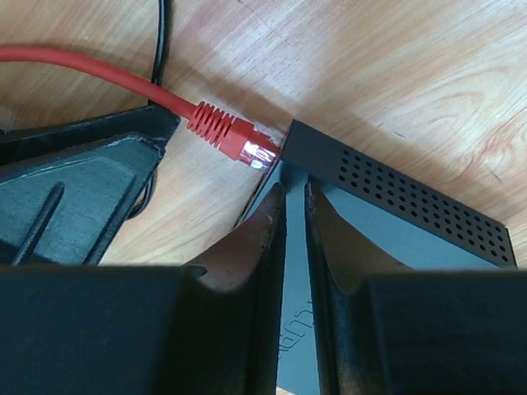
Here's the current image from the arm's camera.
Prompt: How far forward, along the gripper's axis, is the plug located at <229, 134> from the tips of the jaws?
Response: 0.8 inches

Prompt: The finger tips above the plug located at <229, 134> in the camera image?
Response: No

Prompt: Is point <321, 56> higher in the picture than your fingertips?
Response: Yes

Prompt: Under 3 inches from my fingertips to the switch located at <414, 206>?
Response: Yes

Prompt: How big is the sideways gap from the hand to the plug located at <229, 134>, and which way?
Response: Left 1.0 inches

